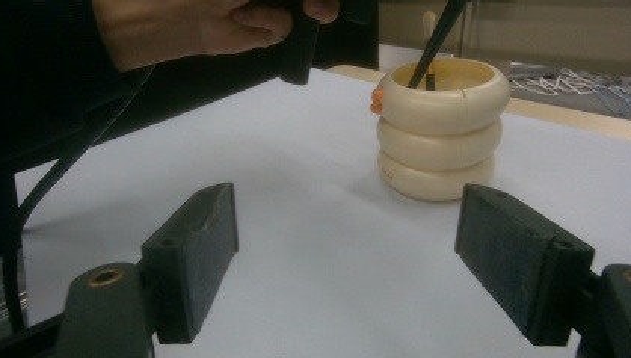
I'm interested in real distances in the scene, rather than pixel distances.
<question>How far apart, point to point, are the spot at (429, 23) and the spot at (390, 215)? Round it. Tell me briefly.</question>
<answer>~7 inches</answer>
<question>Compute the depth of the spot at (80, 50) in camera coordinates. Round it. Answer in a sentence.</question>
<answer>The camera is 8 inches from the spot at (80, 50).</answer>
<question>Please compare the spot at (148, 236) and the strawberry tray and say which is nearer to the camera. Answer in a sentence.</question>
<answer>This image doesn't seem to have a strawberry tray in it.</answer>
